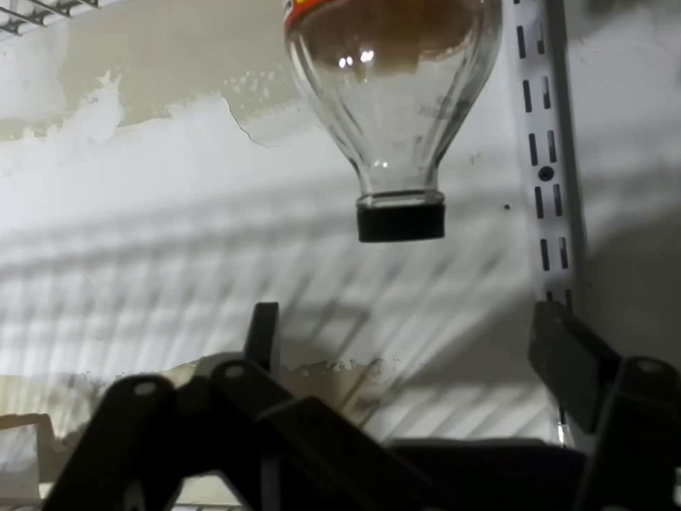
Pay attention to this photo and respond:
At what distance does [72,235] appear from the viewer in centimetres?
42.3

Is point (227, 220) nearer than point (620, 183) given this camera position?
No

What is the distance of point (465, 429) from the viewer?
1.150 feet

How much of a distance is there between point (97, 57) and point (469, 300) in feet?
1.122

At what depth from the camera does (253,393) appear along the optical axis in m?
0.107

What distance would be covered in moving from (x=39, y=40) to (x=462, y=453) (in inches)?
18.73

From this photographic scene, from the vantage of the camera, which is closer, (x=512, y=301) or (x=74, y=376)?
(x=512, y=301)

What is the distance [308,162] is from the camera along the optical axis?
0.366 meters

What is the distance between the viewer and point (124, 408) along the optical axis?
0.327ft

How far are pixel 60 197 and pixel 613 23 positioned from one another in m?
0.416

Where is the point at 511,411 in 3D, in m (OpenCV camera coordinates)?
(0.110, 0.101, 0.342)

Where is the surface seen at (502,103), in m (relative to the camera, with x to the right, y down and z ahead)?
(0.100, -0.094, 0.329)

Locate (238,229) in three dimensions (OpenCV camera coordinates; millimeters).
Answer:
(-76, -19, 384)

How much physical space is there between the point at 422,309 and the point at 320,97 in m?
0.207

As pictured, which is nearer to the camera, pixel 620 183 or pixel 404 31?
pixel 404 31

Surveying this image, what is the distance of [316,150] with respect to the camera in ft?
1.193

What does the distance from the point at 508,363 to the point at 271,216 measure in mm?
189

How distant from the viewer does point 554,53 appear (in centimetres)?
31.7

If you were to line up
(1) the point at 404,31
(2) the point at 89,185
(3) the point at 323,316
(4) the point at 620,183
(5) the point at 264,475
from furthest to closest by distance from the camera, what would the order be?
(2) the point at 89,185 → (3) the point at 323,316 → (4) the point at 620,183 → (1) the point at 404,31 → (5) the point at 264,475

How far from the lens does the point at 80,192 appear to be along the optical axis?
1.374 feet

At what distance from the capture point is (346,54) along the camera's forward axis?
164 mm

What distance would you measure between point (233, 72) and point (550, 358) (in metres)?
0.309

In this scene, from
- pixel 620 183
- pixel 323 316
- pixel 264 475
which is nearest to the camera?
pixel 264 475
